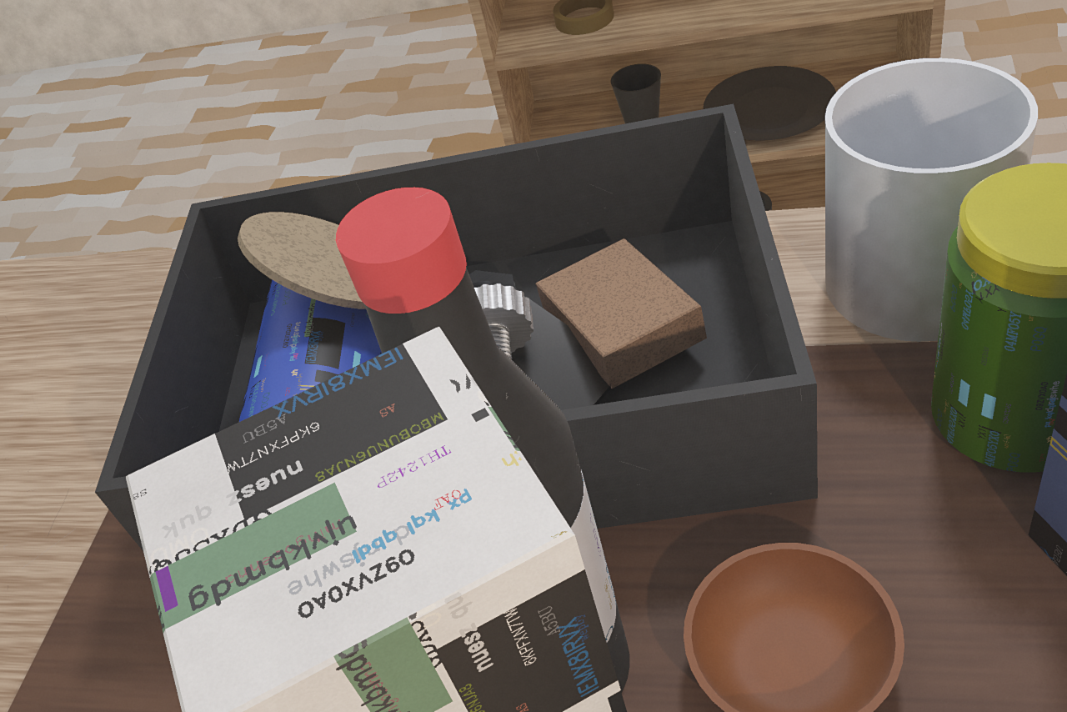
What margin of depth does the coaster seen at (299, 256) have over the bowl seen at (793, 633)? Answer in a sentence.
Answer:
The depth of the coaster seen at (299, 256) exceeds that of the bowl seen at (793, 633) by 0.094 meters.
Estimate how far the point at (112, 406) lies from the bowl seen at (793, 633) in the physical scene. Answer in a sentence.
Answer:
The real-world distance between the bowl seen at (793, 633) and the point at (112, 406) is approximately 0.396 meters.
Tell me if the mug seen at (908, 206) is nearer to the camera than 0.59 meters.
Answer:
yes
